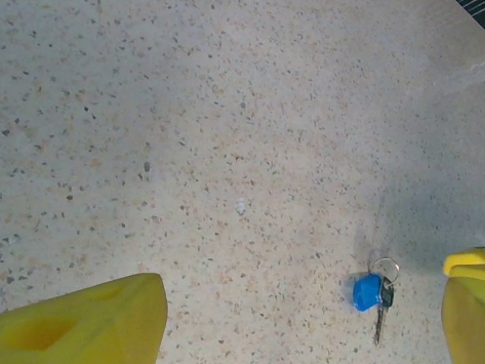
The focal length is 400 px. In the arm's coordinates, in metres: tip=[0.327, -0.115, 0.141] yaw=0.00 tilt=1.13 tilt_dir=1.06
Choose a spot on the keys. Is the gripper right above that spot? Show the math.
Keys: at (373, 293)
Going straight down, the gripper lands at: (96, 311)
Gap right in the image ≈ 0.196 m
Gap up in the image ≈ 0.022 m
Image right, in the arm's axes = (cos(yaw), sin(yaw)) = (cos(0.00), sin(0.00)) = (1.000, 0.000)
Image up, in the arm's axes = (-sin(yaw), cos(yaw)) = (0.000, 1.000)
Move = gap right * image right + gap up * image up = 0.196 * (1.000, 0.000) + 0.022 * (0.000, 1.000) = (0.196, 0.022) m
New position = tip + move = (0.327, -0.115) + (0.196, 0.022) = (0.523, -0.093) m
Length of the move = sqrt(0.196^2 + 0.022^2) = 0.197 m
Lined up (within 0.02 m)? 0.197 >= 0.02, so no
